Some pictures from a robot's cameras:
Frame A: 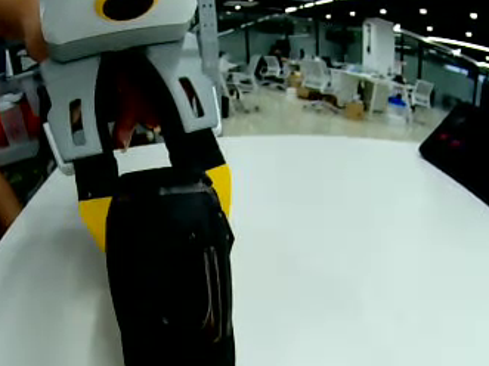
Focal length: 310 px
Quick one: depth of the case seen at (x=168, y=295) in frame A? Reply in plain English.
Roughly 99 mm.
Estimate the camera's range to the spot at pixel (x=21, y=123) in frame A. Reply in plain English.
It's roughly 867 mm from the lens.
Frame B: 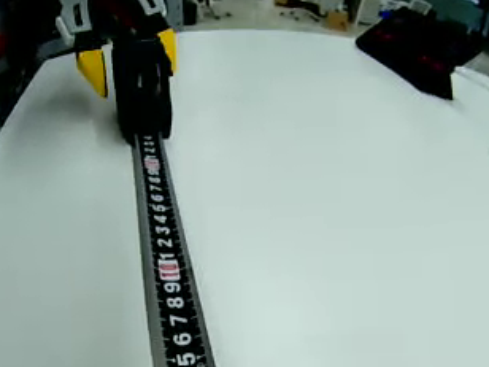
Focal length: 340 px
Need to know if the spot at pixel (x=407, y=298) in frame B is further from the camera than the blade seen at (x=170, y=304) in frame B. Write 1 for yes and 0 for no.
1
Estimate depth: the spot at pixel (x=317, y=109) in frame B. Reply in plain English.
Close to 348 mm.
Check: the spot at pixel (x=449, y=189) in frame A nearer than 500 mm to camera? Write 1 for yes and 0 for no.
1
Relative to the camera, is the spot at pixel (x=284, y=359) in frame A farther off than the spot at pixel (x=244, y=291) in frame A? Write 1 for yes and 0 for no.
0
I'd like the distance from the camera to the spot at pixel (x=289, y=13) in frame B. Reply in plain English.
About 3931 mm from the camera.
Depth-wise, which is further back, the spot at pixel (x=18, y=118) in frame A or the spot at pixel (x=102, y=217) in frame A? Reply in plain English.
I'd go with the spot at pixel (x=18, y=118) in frame A.
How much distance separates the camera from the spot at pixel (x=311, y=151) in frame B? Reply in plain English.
The camera is 281 mm from the spot at pixel (x=311, y=151) in frame B.
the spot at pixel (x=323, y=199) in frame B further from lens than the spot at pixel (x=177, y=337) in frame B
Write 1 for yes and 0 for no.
1
